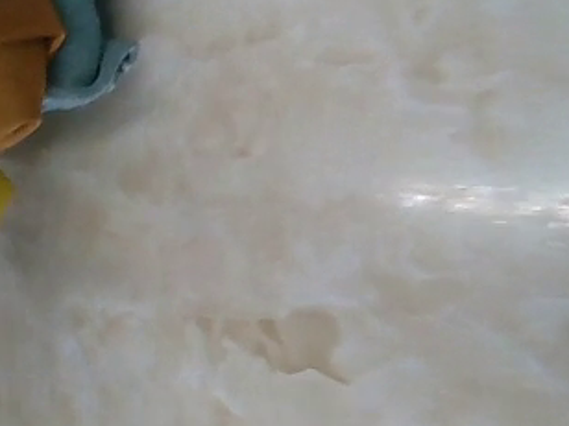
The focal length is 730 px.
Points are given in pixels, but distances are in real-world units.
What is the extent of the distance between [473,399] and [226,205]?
12.2 centimetres

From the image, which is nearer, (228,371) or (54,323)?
(228,371)

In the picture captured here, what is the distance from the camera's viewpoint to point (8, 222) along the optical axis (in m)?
0.410

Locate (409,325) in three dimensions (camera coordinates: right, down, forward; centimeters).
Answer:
(4.1, 3.7, 24.3)

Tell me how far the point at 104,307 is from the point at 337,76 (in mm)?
174

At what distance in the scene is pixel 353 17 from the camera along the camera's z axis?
0.249 meters

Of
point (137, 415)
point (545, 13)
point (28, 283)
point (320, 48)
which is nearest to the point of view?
point (545, 13)

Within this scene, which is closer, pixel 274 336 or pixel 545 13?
pixel 545 13

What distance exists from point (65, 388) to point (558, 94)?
291mm

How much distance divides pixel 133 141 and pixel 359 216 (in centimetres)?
12.8

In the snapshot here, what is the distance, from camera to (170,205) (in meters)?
0.316

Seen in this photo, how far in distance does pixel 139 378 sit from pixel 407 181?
0.564ft

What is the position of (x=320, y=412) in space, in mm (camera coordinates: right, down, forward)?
(13, 74, 270)

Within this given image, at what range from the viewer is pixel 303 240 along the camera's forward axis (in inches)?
10.61

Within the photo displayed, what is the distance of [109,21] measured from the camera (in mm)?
337

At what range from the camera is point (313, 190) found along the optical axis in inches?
10.44

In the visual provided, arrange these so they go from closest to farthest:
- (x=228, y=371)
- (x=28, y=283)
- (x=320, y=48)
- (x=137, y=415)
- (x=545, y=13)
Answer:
(x=545, y=13) → (x=320, y=48) → (x=228, y=371) → (x=137, y=415) → (x=28, y=283)

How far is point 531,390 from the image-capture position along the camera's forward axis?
0.217m

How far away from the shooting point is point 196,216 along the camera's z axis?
306 mm

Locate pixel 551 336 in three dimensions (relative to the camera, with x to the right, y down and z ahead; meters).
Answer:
(0.077, 0.036, 0.212)

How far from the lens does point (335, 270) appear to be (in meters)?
0.261

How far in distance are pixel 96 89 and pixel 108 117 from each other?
32mm

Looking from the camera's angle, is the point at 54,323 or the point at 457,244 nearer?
the point at 457,244
